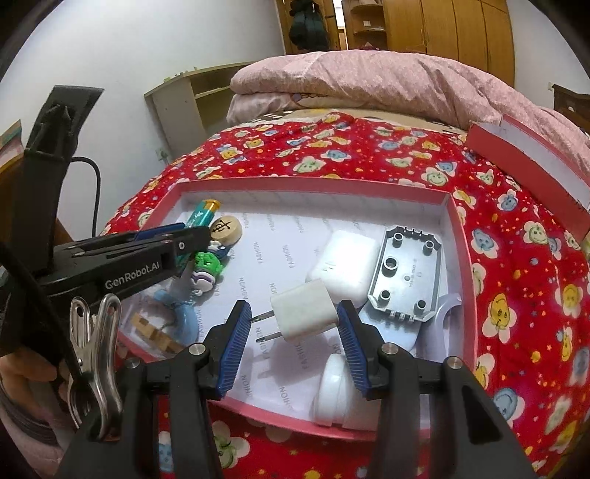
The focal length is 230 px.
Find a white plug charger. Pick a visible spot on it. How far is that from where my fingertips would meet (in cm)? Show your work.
Where the fingertips would meet: pixel (297, 310), depth: about 12.9 cm
White plug charger: pixel (304, 313), depth: about 10.5 cm
Forward = object depth - fingertip depth = 10.5 - 12.9 = -2.4 cm
Right of the fingertips: about 0.3 cm
Down from the fingertips: about -0.5 cm
Distance = sqrt(forward^2 + right^2 + down^2) = sqrt((-2.4)^2 + 0.3^2 + (-0.5)^2) = 2.5 cm
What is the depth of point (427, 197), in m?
0.16
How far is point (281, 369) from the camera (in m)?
0.13
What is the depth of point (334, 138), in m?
0.34
